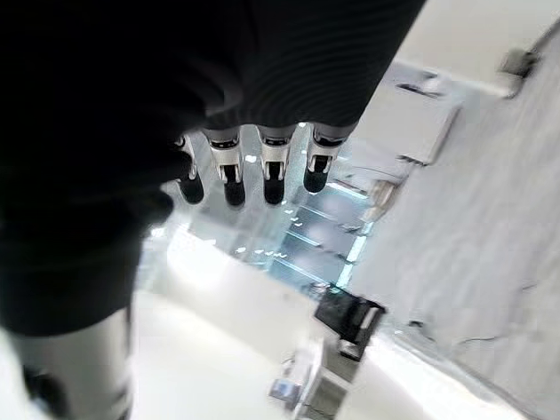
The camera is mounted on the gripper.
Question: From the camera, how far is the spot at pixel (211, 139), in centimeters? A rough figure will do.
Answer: Approximately 12 centimeters

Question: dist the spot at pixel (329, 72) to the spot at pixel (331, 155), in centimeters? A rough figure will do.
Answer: Approximately 8 centimeters

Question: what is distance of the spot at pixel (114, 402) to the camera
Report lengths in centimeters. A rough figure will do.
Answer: Approximately 6 centimeters

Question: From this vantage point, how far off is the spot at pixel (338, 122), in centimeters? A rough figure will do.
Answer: Approximately 9 centimeters

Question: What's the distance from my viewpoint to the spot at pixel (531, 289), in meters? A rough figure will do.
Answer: Approximately 1.17 meters

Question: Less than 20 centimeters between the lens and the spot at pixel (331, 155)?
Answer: Yes

